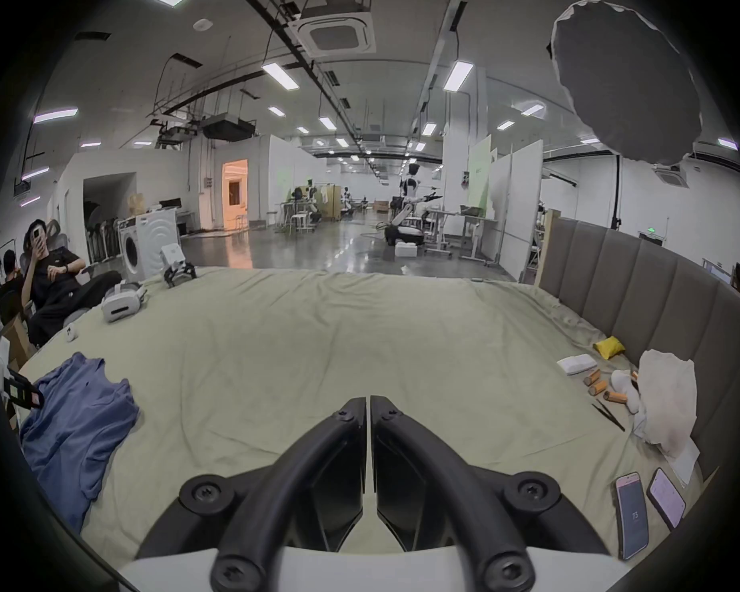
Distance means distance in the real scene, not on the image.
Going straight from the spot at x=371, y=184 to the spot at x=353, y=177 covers 0.604 m.
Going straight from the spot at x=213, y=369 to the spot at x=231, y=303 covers 0.309 m.
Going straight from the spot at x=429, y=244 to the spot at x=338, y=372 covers 3.898 m.
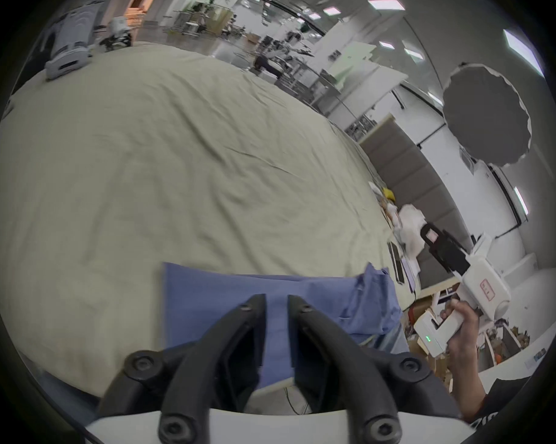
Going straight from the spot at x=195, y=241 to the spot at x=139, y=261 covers 0.069 m.
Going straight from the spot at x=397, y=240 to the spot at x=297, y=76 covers 4.156 m.
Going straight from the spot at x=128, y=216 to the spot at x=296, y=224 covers 0.251 m.
